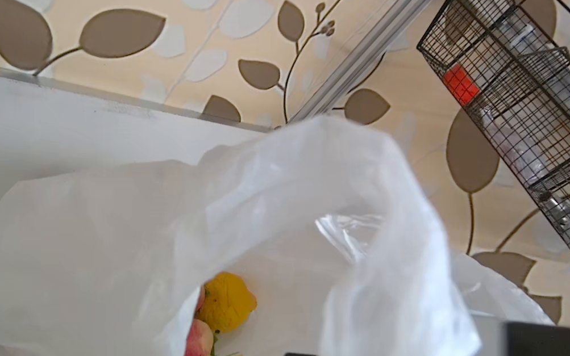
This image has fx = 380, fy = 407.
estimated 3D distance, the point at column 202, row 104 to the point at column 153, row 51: 147 millimetres
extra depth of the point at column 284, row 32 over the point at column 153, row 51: 94 millimetres
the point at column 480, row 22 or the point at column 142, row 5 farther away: The point at column 480, row 22
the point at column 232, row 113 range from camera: 745 millimetres
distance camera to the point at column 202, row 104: 689 millimetres
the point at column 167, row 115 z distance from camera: 610 millimetres
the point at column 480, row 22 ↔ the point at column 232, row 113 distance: 433 millimetres
